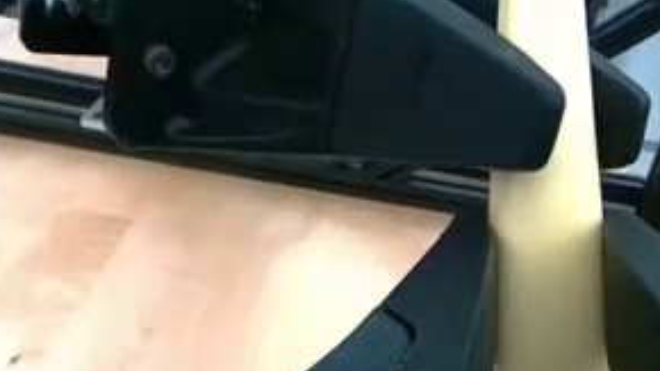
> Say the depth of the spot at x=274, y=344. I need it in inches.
The spot at x=274, y=344 sits about 17.8 in away.
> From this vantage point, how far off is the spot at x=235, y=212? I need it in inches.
21.6 in from the camera.
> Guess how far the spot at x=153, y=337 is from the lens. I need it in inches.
Close to 17.7 in.
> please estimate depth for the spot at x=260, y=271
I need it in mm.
It's 500 mm away.
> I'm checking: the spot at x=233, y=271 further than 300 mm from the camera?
Yes.
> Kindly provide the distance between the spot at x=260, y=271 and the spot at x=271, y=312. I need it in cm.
The distance is about 3.7 cm.
